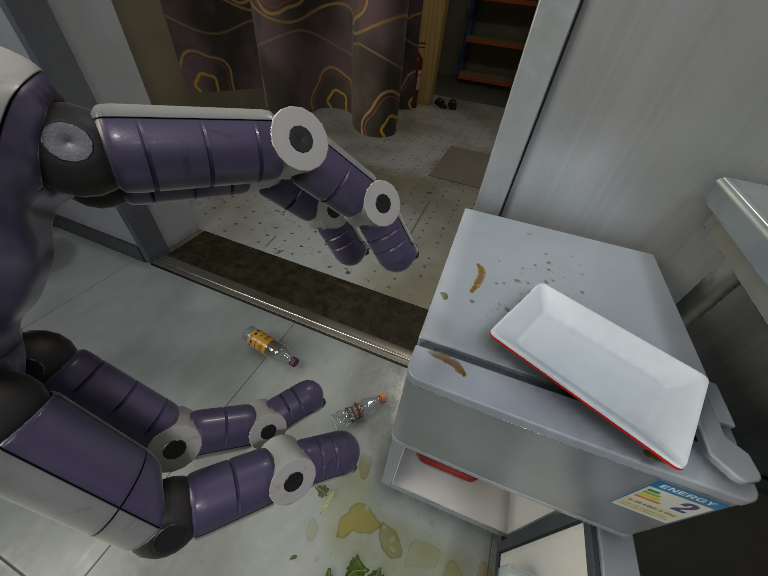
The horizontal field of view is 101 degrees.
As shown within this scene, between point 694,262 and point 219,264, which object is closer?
point 694,262

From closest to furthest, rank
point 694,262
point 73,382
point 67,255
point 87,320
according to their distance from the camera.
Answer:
1. point 73,382
2. point 694,262
3. point 87,320
4. point 67,255

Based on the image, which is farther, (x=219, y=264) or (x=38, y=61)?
(x=219, y=264)

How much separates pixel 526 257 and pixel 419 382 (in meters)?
0.31

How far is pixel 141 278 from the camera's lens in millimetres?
1317

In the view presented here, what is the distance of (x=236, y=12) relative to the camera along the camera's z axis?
96.7 centimetres

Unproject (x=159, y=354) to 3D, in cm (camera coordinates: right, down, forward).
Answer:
(-76.4, 22.6, 107.2)

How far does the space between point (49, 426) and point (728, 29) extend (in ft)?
2.40

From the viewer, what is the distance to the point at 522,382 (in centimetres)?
35.8

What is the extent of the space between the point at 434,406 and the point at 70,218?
1855 mm

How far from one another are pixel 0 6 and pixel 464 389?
1423 millimetres

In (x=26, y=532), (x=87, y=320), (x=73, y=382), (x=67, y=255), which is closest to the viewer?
(x=73, y=382)

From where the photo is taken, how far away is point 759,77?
0.42 m

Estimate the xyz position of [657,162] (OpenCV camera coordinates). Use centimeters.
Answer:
(44.5, -20.4, 51.2)

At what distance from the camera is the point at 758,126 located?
1.457 ft

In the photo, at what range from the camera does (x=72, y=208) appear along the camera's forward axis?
134.7 cm

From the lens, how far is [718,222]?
47.4 cm

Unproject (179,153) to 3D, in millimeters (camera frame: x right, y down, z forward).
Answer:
(-77, -50, 118)

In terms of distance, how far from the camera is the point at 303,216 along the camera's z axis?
220 millimetres

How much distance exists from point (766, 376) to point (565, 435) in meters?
0.71

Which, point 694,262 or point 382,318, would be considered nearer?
point 694,262

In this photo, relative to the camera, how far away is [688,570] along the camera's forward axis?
641 millimetres

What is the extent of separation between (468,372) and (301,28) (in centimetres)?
98.7
